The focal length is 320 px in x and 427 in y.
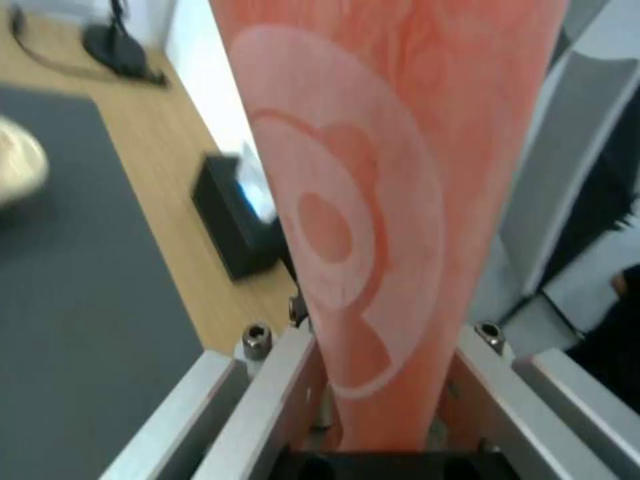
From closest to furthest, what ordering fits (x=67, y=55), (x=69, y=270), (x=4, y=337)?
1. (x=4, y=337)
2. (x=69, y=270)
3. (x=67, y=55)

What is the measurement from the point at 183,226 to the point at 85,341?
234 millimetres

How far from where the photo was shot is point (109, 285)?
50.1 centimetres

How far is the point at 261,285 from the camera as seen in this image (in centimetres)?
67.4

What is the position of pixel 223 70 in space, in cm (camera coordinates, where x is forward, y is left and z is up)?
(83.0, 25.2, 32.9)

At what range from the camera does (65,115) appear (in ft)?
1.98

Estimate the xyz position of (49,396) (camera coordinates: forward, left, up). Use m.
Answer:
(0.397, 0.337, -0.146)

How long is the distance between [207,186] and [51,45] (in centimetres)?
40.2

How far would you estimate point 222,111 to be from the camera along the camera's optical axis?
2.781 ft

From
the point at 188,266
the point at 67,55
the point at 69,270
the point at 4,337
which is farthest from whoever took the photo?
the point at 67,55

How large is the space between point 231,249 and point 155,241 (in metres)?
0.14

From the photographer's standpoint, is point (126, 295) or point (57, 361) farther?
point (126, 295)

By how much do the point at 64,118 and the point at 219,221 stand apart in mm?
318

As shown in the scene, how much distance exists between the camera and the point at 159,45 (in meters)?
0.95

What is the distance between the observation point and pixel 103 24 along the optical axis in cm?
77.9

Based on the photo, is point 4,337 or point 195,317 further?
point 195,317

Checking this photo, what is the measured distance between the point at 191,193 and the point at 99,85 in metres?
0.27

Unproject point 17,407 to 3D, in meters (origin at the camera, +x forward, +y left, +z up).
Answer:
(0.376, 0.356, -0.148)

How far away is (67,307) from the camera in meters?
0.45

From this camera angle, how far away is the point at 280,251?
67.6cm

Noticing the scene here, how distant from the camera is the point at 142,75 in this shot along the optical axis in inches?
30.48

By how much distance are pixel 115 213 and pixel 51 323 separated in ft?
0.58
